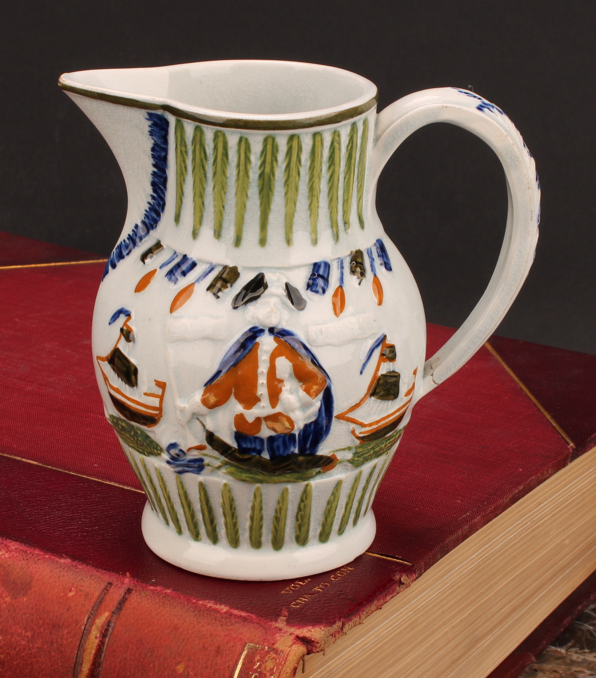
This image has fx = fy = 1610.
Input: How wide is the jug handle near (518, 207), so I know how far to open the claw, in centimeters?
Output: 4.7 cm.
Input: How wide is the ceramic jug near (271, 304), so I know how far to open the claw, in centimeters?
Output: 13.9 cm.
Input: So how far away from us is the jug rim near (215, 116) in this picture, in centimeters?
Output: 41.7 cm.
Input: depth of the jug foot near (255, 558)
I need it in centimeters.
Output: 45.5 cm.
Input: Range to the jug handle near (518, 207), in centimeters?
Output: 44.9 cm.
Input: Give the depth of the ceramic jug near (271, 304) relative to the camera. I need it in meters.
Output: 0.424 m.
